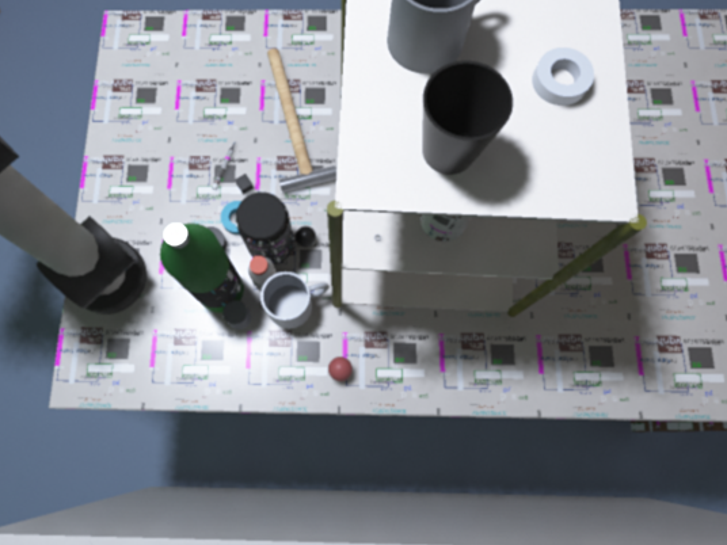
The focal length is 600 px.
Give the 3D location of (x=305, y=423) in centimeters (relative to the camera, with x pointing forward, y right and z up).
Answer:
(169.9, -16.4, -42.9)

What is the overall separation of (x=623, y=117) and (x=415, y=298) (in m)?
0.505

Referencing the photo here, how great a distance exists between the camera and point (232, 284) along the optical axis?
98.4 cm

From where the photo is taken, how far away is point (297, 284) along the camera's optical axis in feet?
3.485

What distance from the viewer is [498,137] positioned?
0.659 metres

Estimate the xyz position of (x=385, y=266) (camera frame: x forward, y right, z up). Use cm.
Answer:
(85.8, 3.1, 0.9)

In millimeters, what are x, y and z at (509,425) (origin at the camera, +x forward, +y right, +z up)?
(1722, 407, -429)

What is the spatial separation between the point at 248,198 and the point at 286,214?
0.068 metres

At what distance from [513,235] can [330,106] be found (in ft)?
1.651

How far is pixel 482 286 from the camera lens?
1.097m

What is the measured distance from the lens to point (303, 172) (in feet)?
3.691

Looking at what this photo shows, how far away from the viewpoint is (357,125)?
0.658 metres

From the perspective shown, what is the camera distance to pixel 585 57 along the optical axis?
2.189 feet

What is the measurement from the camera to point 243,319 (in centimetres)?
101.8

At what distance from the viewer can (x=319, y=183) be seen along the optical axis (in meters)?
1.136
